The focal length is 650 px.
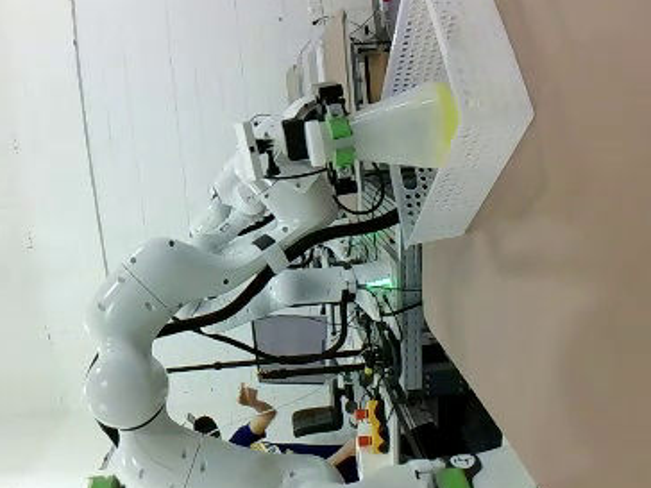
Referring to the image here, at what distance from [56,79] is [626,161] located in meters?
4.053

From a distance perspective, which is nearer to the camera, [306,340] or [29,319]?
[306,340]

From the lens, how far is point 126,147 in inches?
158.90

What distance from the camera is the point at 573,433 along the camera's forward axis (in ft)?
1.668

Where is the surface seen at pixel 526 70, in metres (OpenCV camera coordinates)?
(0.185, -0.161, 0.560)

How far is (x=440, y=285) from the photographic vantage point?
936 mm

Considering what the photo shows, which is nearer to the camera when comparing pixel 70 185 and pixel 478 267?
pixel 478 267

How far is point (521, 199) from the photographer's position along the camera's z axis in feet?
1.980

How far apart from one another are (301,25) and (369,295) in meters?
2.718

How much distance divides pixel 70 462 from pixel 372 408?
2.665 meters

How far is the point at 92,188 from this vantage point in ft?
13.266

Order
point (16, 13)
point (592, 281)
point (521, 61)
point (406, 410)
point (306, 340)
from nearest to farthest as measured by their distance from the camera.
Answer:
point (592, 281)
point (521, 61)
point (406, 410)
point (306, 340)
point (16, 13)

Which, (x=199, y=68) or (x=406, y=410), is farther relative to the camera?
(x=199, y=68)

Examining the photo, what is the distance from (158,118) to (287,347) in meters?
2.190

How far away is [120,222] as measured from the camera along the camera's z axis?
412.9 cm

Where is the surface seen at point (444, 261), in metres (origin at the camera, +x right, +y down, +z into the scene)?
(0.172, 0.024, 0.919)

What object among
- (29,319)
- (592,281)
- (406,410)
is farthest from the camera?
(29,319)

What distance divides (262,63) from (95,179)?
1.334 m

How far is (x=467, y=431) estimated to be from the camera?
8.037ft

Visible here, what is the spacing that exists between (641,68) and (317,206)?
0.542m

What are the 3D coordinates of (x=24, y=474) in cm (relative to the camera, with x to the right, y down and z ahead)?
(-193.9, 146.7, 364.1)

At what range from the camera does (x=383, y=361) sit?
2.227 meters

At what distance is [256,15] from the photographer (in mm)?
4085
